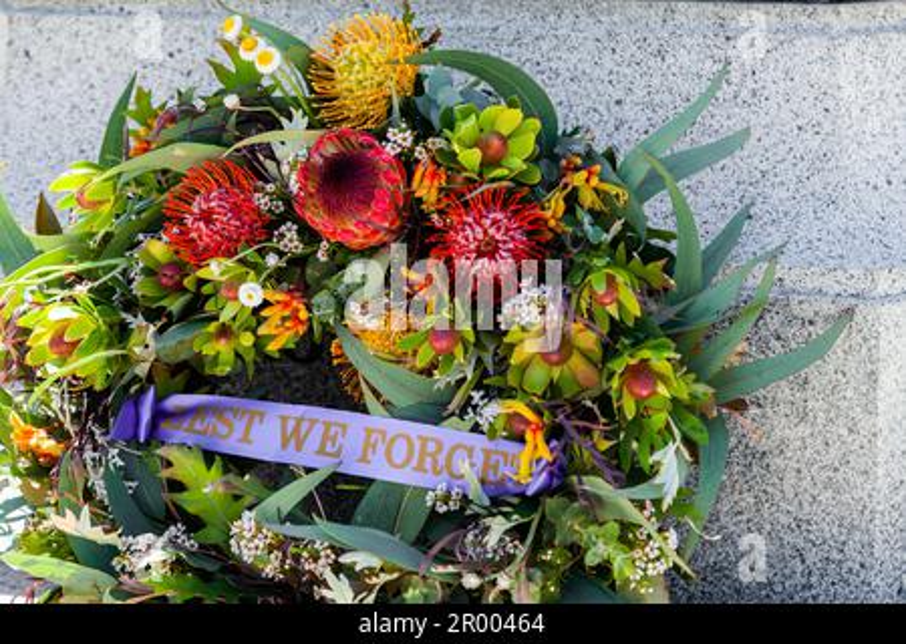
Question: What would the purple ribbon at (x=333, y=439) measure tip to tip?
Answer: 0.32 meters

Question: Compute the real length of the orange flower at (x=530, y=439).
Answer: 0.05 meters

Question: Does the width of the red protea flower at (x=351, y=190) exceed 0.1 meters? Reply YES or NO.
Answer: NO

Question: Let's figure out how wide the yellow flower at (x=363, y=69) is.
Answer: 0.09 meters

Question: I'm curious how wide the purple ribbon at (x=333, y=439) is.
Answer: 0.04 meters

